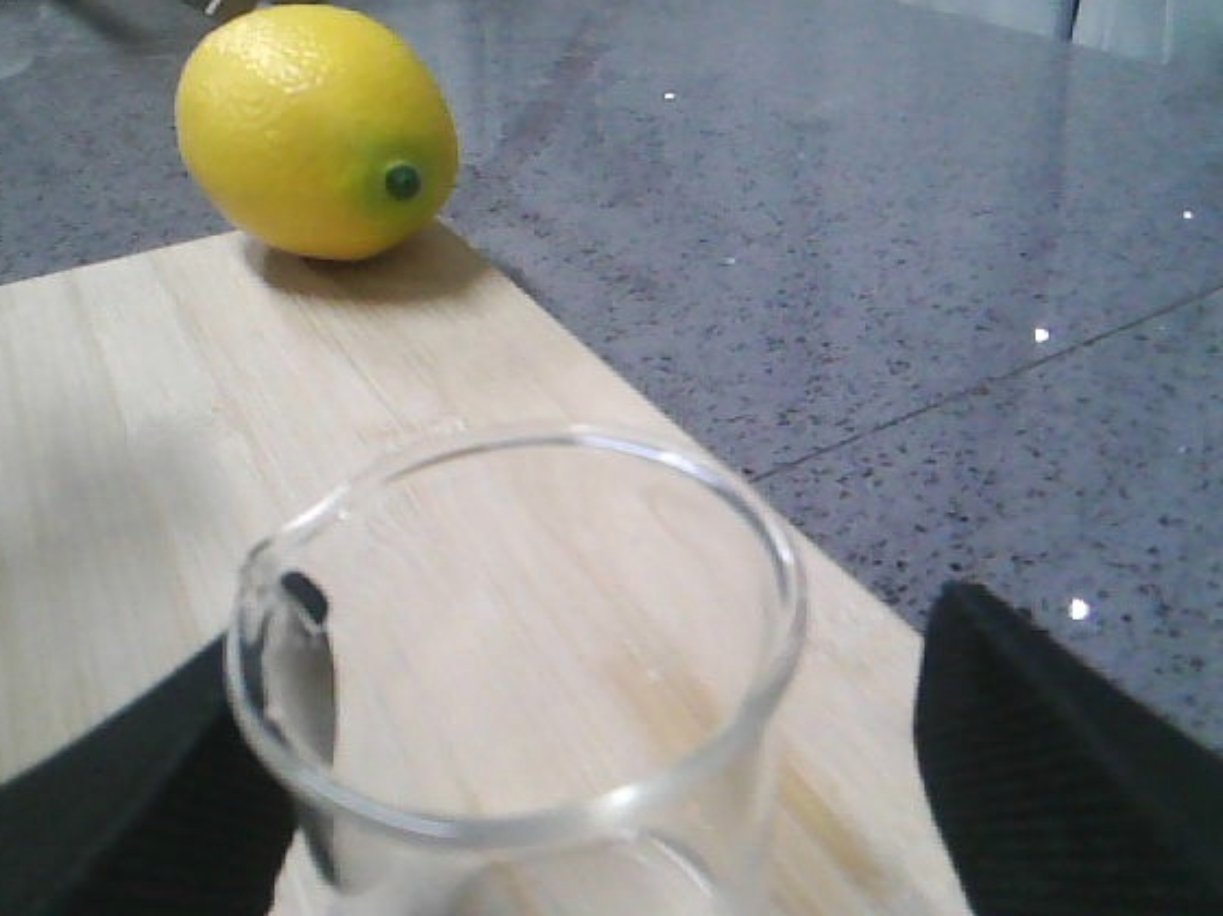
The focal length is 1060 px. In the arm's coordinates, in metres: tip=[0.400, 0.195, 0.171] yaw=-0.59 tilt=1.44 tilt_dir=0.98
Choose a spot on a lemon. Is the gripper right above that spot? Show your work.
Lemon: pixel (312, 121)
Spot straight below the gripper: (657, 872)
Gap right in the image ≈ -0.073 m
Gap up in the image ≈ 0.162 m
Image right, in the arm's axes = (cos(yaw), sin(yaw)) = (cos(-0.59), sin(-0.59)) = (0.831, -0.556)
Image up, in the arm's axes = (-sin(yaw), cos(yaw)) = (0.556, 0.831)
Move = gap right * image right + gap up * image up = -0.073 * (0.831, -0.556) + 0.162 * (0.556, 0.831) = (0.029, 0.175) m
Goal = tip + move = (0.400, 0.195) + (0.029, 0.175) = (0.429, 0.370) m
Length of the move = sqrt(0.029^2 + 0.175^2) = 0.177 m
Lined up (within 0.02 m)? 0.177 >= 0.02, so no
